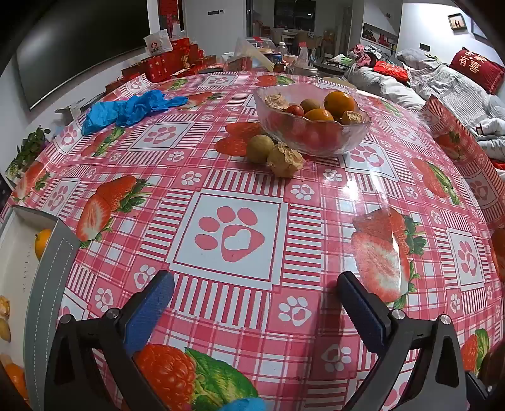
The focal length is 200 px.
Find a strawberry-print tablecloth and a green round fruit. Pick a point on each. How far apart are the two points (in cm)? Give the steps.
Strawberry-print tablecloth: pixel (233, 202), depth ≈ 15.0 cm
Green round fruit: pixel (259, 147), depth ≈ 16.1 cm
Offset across the image ≈ 5.3 cm
Depth offset = 16.1 − 15.0 = 1.1 cm
Straight-line distance = √(offset across the image² + depth offset²) = √(5.3² + 1.1²) = 5.4 cm
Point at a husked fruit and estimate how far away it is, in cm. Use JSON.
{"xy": [285, 159], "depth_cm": 14.6}
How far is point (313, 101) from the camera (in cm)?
20.7
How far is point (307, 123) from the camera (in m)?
0.14
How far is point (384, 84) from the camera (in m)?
1.08
